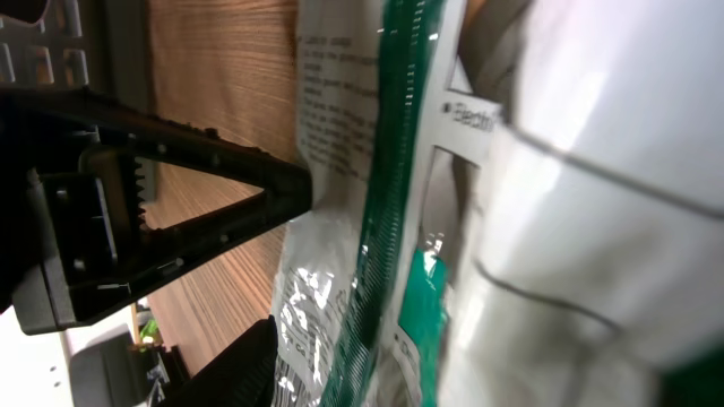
- Please report the distance between the lens and the point at column 128, row 360. Reply in plain English.
- Somewhere near 2.35 m.
- The point at column 500, row 352 or the point at column 170, row 303: which one is nearer the camera? Reply in plain English.
- That's the point at column 500, row 352.
- How much farther than the point at column 514, row 127 is the point at column 326, row 62 from the camera? Reply in plain English.
- Roughly 0.05 m farther from the camera.
- Straight-line distance, the point at column 128, row 360 to the point at column 152, row 63? Reply in plain English.
- Around 2.68 m.
- Find the depth of the point at column 285, row 360. Reply in plain English.
- Maybe 0.15 m.
